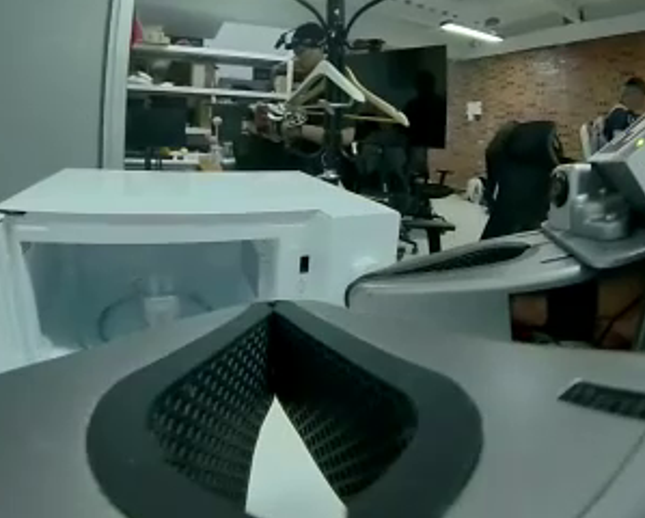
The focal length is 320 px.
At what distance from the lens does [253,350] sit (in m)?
0.11

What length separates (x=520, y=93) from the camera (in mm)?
4173

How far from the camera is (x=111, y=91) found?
552 mm

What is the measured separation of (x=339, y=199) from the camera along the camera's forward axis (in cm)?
42.2

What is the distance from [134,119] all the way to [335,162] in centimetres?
242.1

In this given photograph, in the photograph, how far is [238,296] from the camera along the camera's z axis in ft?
1.84

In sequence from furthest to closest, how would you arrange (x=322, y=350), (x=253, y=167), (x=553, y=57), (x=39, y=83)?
(x=553, y=57) > (x=253, y=167) > (x=39, y=83) > (x=322, y=350)

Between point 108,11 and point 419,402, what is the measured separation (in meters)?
0.83

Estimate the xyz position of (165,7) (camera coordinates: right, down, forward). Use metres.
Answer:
(-1.746, -2.687, 2.578)

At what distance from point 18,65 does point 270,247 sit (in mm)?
665

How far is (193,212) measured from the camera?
310 millimetres

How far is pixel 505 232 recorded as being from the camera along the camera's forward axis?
130.4cm

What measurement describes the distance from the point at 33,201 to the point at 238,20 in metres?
3.86

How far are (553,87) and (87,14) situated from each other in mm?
5468

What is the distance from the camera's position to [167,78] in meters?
2.81

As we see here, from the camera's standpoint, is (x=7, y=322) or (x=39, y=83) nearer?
(x=7, y=322)

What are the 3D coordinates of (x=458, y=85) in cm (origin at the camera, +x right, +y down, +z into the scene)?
(236.8, -270.6, 473.6)

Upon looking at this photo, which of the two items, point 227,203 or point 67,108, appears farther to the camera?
point 67,108

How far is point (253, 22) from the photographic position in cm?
309.5

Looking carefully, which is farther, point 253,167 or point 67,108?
point 253,167

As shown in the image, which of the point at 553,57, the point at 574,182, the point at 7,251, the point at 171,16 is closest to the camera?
the point at 574,182

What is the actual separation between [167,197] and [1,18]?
61.1 centimetres

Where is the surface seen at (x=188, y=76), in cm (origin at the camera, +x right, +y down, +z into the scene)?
(-142.7, -187.6, 287.7)
